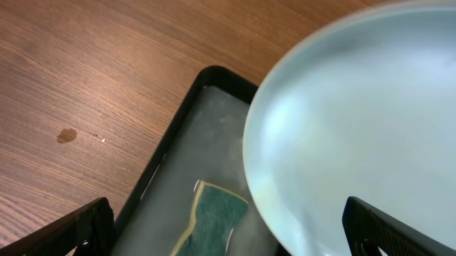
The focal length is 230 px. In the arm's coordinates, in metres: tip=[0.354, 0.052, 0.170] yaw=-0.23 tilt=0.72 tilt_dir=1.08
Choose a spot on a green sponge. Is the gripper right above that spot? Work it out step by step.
Green sponge: at (219, 207)
Spot straight below the gripper: (191, 193)
Error right in the picture ~ 0.033 m
Error up in the picture ~ -0.016 m
Picture right, in the arm's axes = (cos(yaw), sin(yaw)) = (cos(-0.23), sin(-0.23)) = (0.974, -0.228)
Picture up, in the arm's axes = (-sin(yaw), cos(yaw)) = (0.228, 0.974)
Move = error right * picture right + error up * picture up = 0.033 * (0.974, -0.228) + (-0.016) * (0.228, 0.974) = (0.028, -0.023) m
Goal = tip + move = (0.354, 0.052) + (0.028, -0.023) = (0.382, 0.029) m
Distance to move = sqrt(0.028**2 + (-0.023)**2) = 0.036 m
Lined up (within 0.02 m)? 0.036 >= 0.02, so no
